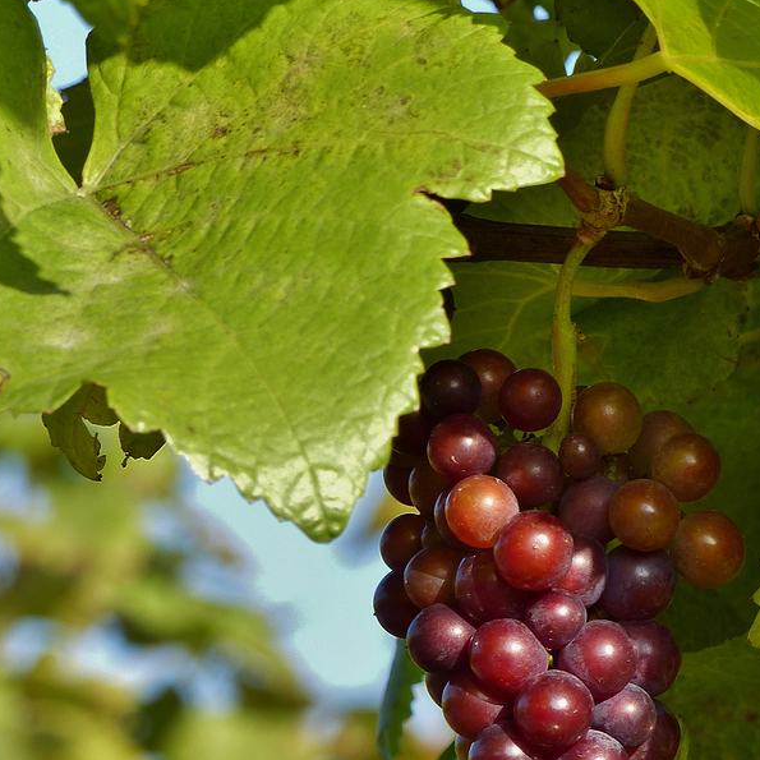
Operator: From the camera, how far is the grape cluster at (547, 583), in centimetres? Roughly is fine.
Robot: 38 centimetres
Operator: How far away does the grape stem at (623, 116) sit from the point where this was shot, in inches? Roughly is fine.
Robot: 16 inches
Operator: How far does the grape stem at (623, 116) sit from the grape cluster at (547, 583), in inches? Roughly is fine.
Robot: 4 inches
